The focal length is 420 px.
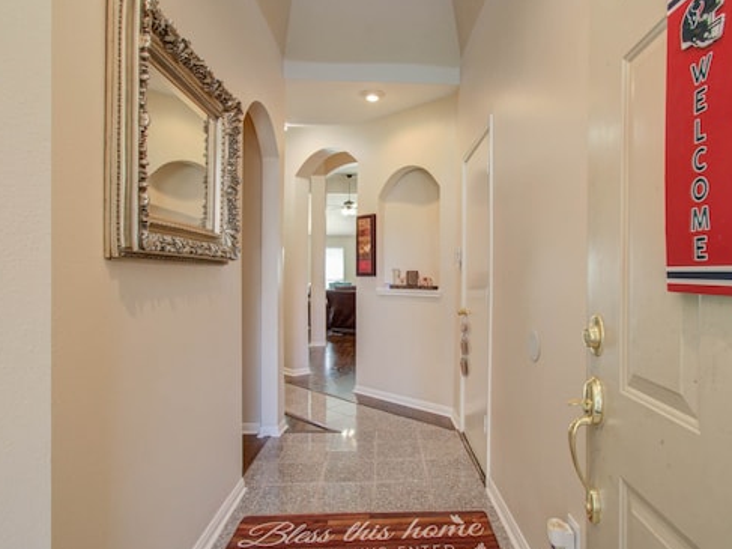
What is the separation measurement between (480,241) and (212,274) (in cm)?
161

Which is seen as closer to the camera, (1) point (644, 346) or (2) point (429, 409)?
(1) point (644, 346)

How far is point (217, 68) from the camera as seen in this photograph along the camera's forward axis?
1.82 meters

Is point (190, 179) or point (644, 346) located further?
point (190, 179)

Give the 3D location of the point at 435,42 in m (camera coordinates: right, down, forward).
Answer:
(0.49, -1.69, 3.06)

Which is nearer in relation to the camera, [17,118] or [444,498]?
[17,118]

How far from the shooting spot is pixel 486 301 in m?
2.42

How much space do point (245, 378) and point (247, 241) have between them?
1018 millimetres

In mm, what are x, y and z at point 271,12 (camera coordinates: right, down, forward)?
(-600, -1644, 2568)

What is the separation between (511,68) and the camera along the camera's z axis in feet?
6.53

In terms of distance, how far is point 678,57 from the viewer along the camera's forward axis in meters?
0.60

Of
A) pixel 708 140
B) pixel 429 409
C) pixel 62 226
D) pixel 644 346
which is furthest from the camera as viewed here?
pixel 429 409

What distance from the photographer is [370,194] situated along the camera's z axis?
4.19m

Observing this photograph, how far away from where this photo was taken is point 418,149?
147 inches

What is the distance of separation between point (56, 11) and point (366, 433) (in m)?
2.98

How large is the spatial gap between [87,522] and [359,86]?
307 centimetres

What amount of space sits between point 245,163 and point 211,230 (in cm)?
148

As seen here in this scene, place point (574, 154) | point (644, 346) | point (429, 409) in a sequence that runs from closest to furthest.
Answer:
point (644, 346), point (574, 154), point (429, 409)

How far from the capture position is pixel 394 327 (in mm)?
3972

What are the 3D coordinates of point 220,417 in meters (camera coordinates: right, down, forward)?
(-0.69, 0.67, 1.93)

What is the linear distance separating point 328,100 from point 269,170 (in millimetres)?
911

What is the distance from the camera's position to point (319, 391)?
168 inches

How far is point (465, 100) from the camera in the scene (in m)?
3.01
